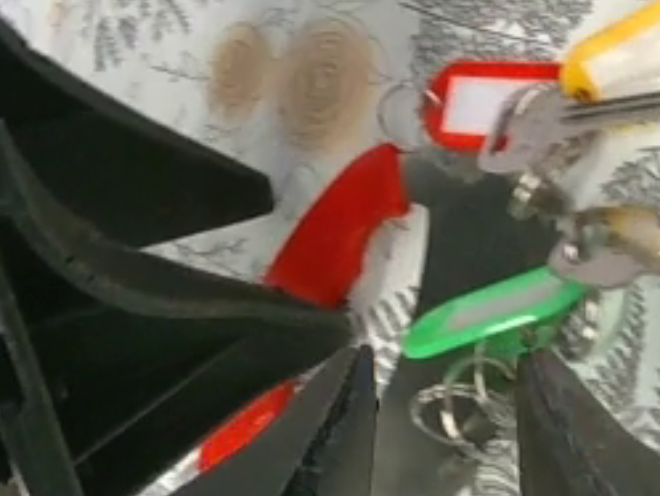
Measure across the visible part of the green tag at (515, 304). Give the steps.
True size ≈ 4.1 cm
Endpoints: (410, 332), (584, 286)
Size in pixels = sqrt((584 - 410)^2 + (332 - 286)^2) = 180 px
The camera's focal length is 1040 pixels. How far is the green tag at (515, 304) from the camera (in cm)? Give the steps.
Distance from the camera = focal length * true size / size in pixels = 1040 * 4.1 / 180 = 23.7 cm
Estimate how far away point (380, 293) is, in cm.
27.4
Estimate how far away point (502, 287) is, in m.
0.226
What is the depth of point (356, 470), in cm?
12.1
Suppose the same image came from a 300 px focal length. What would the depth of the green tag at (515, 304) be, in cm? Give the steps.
Distance from the camera = focal length * true size / size in pixels = 300 * 4.1 / 180 = 6.8 cm
